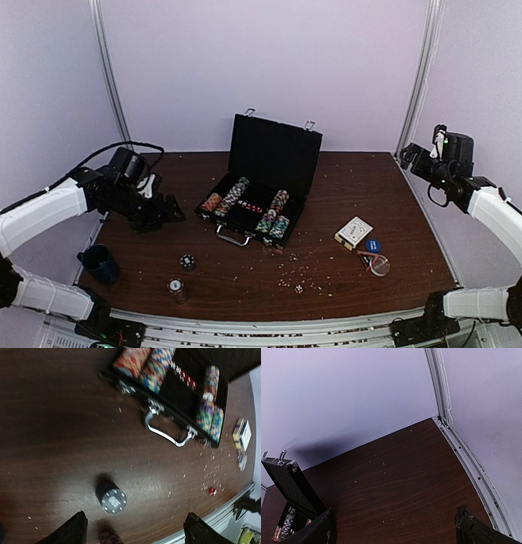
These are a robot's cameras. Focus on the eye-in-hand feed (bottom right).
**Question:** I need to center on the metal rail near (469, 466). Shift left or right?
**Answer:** right

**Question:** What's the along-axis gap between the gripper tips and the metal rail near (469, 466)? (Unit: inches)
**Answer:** 9.4

